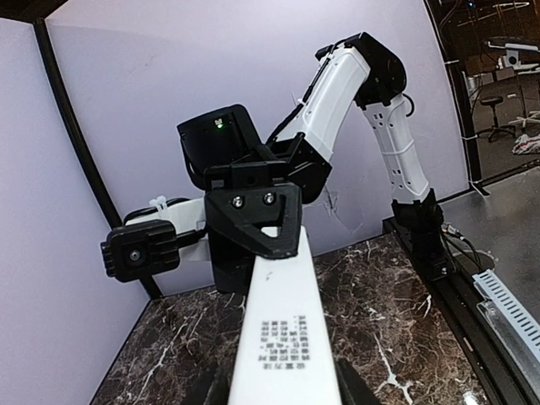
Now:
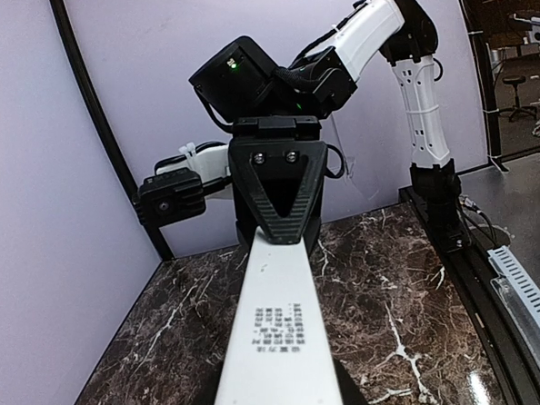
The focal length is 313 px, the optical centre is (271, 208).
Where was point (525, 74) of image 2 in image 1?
[501, 94]
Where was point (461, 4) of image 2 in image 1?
[436, 34]
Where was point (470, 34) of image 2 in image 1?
[446, 63]
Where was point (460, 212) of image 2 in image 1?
[444, 240]
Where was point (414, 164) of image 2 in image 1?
[395, 201]
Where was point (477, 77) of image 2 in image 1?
[455, 106]
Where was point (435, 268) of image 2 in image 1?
[422, 296]
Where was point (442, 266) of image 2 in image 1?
[428, 294]
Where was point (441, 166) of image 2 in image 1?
[421, 201]
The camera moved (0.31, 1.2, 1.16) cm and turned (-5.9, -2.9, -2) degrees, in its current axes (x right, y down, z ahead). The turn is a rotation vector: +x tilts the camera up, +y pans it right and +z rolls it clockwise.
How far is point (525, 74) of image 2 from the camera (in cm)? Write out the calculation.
Same point in image 1: (501, 94)
Lens distortion: too large to triangulate
Depth by eye ≈ 289.9 cm
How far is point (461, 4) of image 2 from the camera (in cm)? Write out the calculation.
Same point in image 1: (436, 34)
Lens distortion: too large to triangulate
Depth by eye ≈ 54.4 cm
